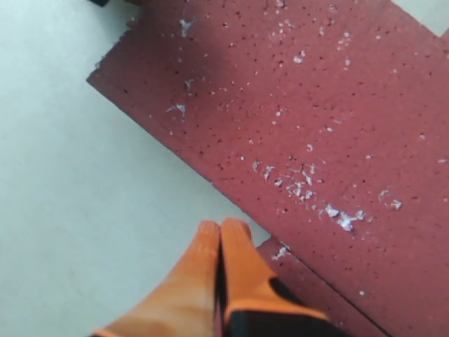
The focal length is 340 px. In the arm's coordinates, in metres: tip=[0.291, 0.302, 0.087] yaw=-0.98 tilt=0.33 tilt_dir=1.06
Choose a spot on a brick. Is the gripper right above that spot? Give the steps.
Brick: pixel (295, 119)
Going straight down, the gripper lands at: (235, 213)
Error right in the image ≈ 0.027 m
Error up in the image ≈ 0.046 m
Image right, in the arm's axes = (cos(yaw), sin(yaw)) = (cos(-0.98), sin(-0.98)) = (0.557, -0.830)
Image up, in the arm's axes = (-sin(yaw), cos(yaw)) = (0.830, 0.557)
Move = error right × image right + error up × image up = 0.027 × (0.557, -0.830) + 0.046 × (0.830, 0.557) = (0.053, 0.003) m
Goal = tip + move = (0.291, 0.302) + (0.053, 0.003) = (0.344, 0.305) m
Length of the move = √(0.053² + 0.003²) = 0.053 m
Lined up (within 0.02 m)? 0.053 ≥ 0.02, so no
